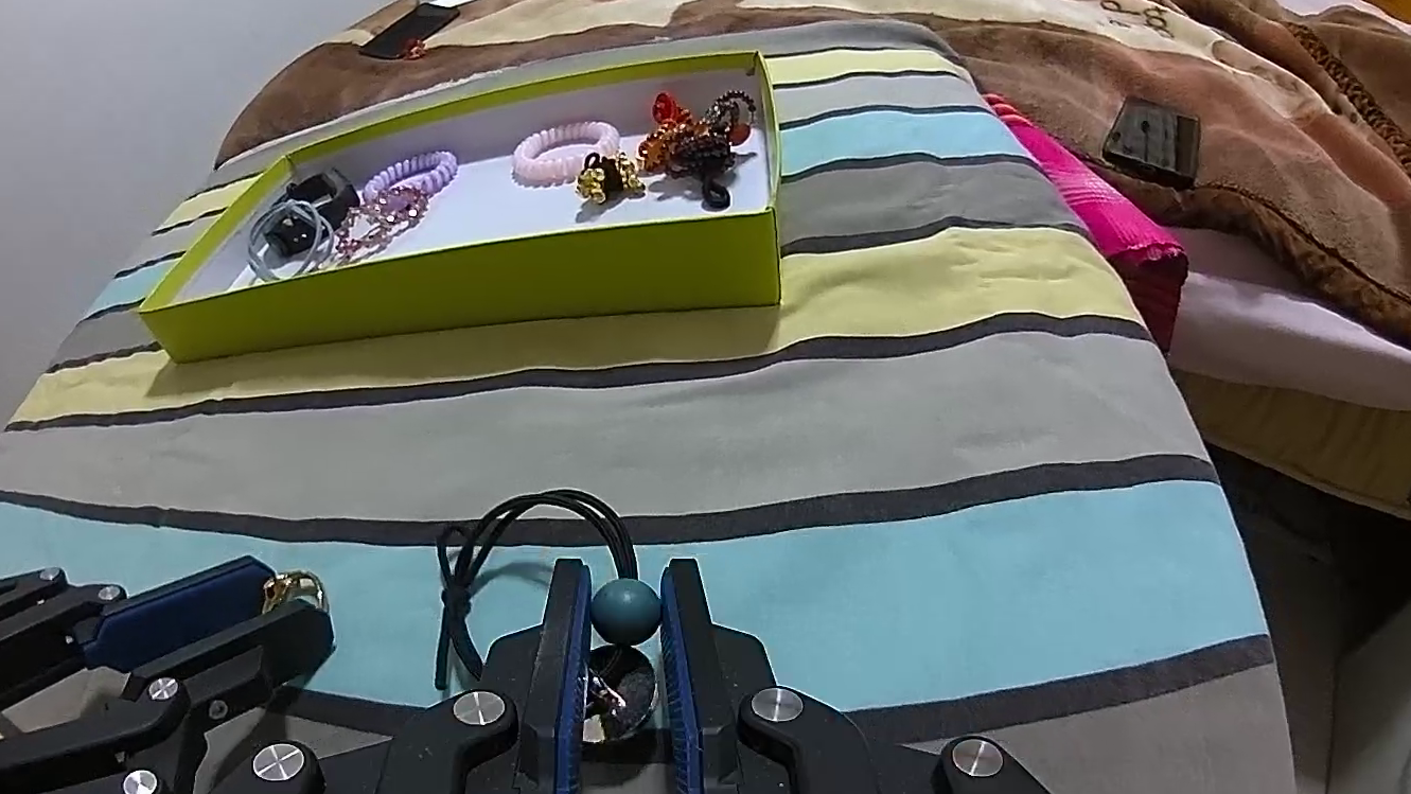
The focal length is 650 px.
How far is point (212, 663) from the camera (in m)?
0.117
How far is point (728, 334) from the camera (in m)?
0.188
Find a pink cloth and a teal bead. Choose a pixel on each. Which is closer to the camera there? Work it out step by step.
Pink cloth: at (1139, 248), depth ≈ 28.7 cm
Teal bead: at (625, 606), depth ≈ 11.6 cm
Depths: 11.6 < 28.7
Answer: teal bead
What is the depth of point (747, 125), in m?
0.247
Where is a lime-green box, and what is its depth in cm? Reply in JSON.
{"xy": [496, 248], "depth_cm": 18.9}
